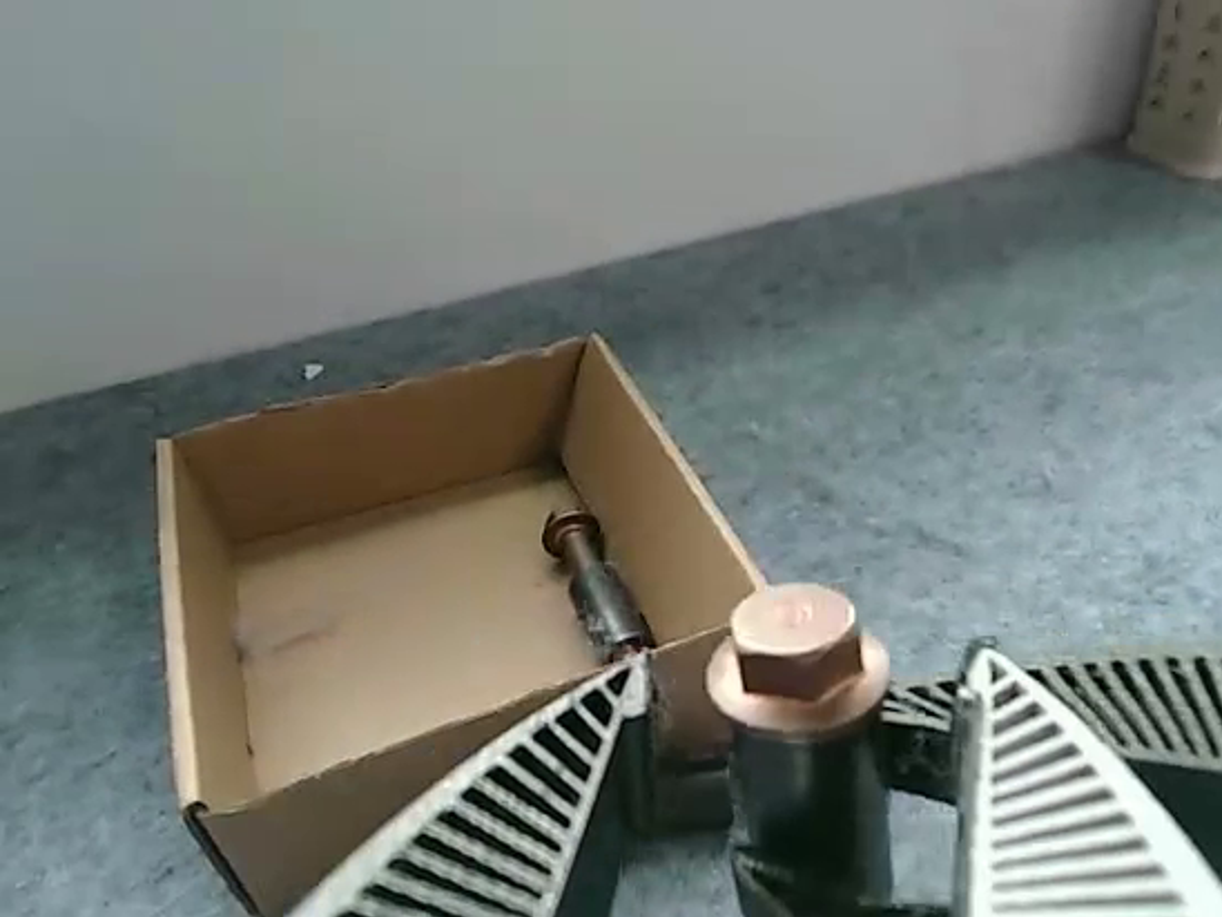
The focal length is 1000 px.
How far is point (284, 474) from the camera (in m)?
0.350
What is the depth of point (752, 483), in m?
0.387
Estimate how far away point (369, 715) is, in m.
0.306
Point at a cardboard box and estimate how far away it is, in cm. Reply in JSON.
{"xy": [366, 605], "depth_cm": 34.0}
